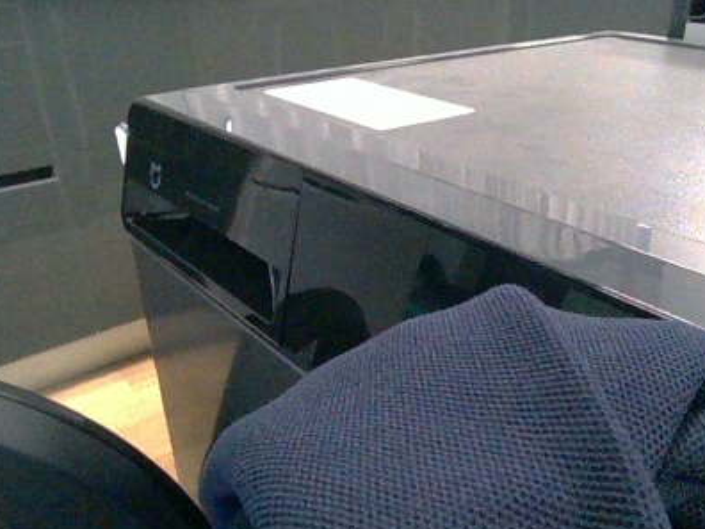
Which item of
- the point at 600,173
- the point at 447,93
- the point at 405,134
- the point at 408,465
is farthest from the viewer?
the point at 447,93

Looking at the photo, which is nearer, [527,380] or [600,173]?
[527,380]

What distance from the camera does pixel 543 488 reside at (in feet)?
0.216

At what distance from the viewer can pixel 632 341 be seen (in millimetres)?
85

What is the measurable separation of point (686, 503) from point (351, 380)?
1.77 inches

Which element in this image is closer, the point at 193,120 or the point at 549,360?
the point at 549,360

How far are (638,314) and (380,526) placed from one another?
0.141m

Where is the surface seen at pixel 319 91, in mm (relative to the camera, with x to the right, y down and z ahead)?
(-21, -112, 464)

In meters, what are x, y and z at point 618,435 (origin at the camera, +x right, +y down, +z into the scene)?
(0.026, 0.017, 0.067)

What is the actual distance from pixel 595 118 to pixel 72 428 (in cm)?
37.0

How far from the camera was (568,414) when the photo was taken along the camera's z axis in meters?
0.071

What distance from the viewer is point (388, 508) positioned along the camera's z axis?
66mm

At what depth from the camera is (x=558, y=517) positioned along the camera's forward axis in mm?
64

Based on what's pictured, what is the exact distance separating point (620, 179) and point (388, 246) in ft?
0.346

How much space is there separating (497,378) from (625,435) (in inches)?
0.61

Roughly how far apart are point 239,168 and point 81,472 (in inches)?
9.07

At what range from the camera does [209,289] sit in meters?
0.398

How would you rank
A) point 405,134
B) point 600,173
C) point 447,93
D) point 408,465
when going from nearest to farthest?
1. point 408,465
2. point 600,173
3. point 405,134
4. point 447,93

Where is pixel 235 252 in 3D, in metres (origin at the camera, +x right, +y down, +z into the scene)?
(-0.059, -0.006, 0.368)

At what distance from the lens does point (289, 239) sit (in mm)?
326

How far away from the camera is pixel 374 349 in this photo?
0.088m

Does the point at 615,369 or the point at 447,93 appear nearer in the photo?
the point at 615,369

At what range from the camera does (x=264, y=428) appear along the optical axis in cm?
7.9
